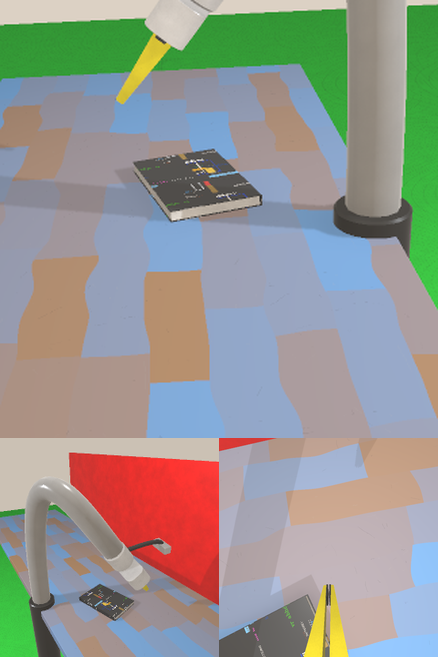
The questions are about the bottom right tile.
the book observed depth: 21.7 centimetres
sideways offset of the book from fingertips: 8.8 centimetres to the left
